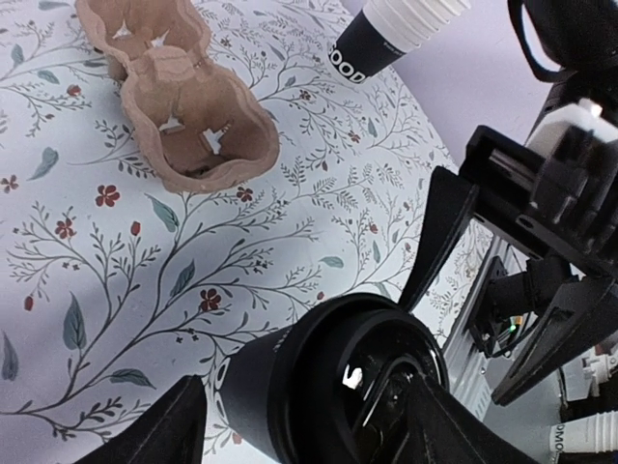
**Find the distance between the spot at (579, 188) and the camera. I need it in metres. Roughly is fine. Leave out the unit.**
0.05

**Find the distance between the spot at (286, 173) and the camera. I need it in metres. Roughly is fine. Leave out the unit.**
0.29

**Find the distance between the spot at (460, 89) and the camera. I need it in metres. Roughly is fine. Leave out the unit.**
0.54

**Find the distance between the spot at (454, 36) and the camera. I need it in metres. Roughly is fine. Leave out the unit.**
0.50

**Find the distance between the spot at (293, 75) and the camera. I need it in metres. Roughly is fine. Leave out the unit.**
0.35

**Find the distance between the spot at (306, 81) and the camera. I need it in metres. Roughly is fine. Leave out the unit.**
0.36

